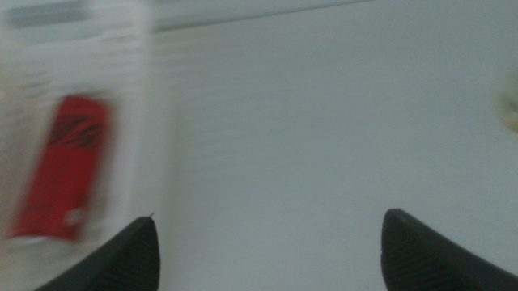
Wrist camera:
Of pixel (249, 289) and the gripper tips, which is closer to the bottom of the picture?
pixel (249, 289)
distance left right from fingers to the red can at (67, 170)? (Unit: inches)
7.3 in left
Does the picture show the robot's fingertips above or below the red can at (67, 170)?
below
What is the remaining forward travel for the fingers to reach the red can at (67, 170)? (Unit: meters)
0.218 m
